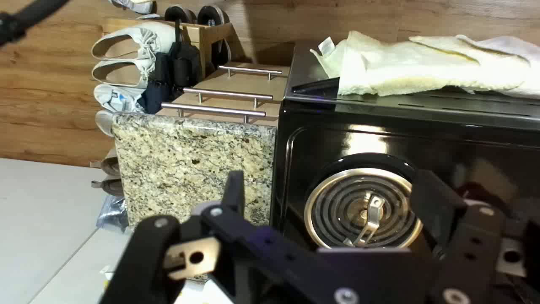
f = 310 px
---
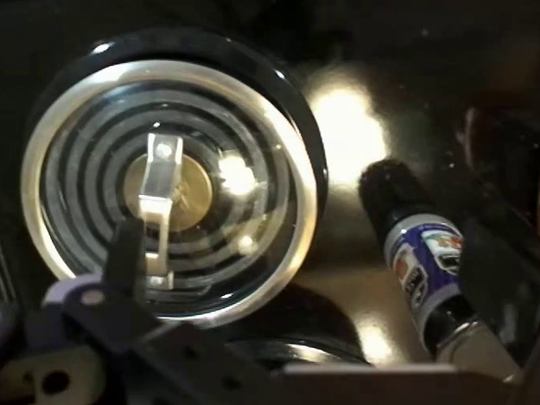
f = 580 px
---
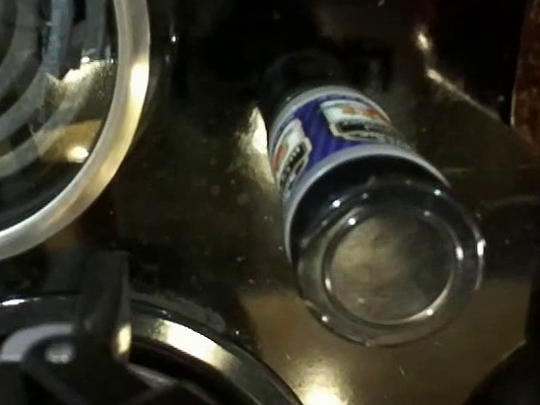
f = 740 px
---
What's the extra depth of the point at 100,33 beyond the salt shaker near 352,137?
4.6 centimetres
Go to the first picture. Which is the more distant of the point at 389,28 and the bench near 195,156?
the point at 389,28
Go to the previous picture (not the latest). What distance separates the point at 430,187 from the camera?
36.4 centimetres
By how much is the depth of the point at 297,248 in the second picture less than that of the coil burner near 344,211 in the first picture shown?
11.5 centimetres
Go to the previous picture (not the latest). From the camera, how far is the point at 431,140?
35.2 centimetres
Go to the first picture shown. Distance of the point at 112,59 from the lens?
84.4 centimetres
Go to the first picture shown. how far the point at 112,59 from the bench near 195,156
50.6 centimetres
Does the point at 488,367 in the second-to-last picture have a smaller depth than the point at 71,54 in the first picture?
yes
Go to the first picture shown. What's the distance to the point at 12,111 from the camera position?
153.4 centimetres
